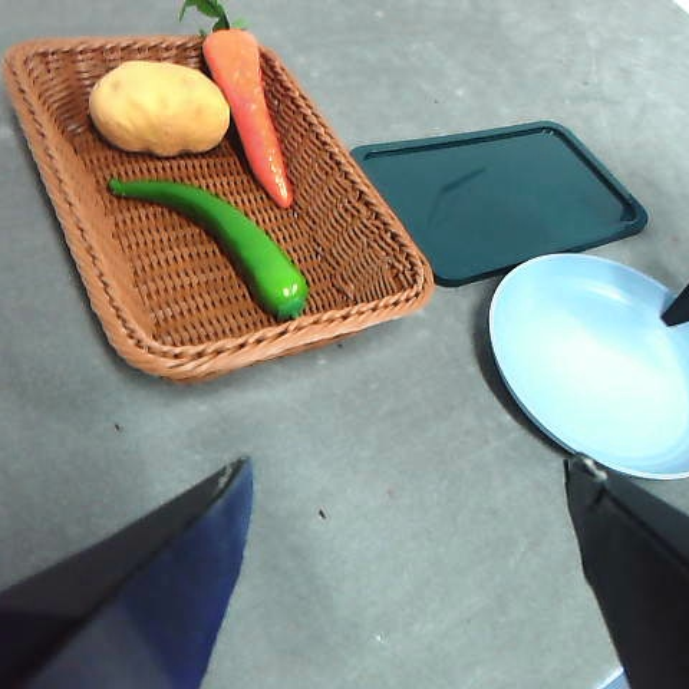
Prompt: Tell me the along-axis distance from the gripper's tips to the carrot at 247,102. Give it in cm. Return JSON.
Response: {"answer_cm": 40}

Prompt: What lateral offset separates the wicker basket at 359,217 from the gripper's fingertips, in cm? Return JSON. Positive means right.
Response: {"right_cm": -4}

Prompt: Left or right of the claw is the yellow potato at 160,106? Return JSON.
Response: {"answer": "left"}

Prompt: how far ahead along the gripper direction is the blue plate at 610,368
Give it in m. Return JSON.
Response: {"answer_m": 0.35}

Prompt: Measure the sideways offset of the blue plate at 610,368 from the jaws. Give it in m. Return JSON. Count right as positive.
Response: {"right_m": 0.15}

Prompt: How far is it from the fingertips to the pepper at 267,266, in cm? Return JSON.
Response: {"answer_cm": 30}

